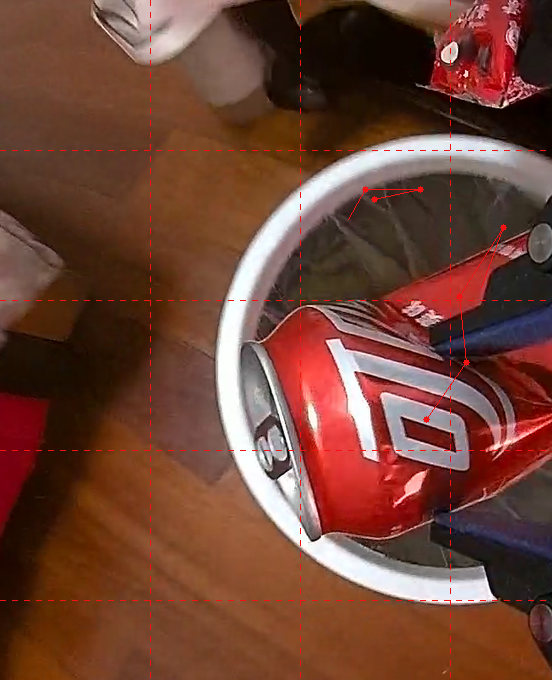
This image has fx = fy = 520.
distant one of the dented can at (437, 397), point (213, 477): Point (213, 477)
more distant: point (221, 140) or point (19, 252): Point (221, 140)
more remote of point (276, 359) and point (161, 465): Point (161, 465)
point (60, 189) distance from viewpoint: 70.6 centimeters
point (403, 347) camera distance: 11.5 centimeters
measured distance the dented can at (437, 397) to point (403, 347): 1.4 centimeters
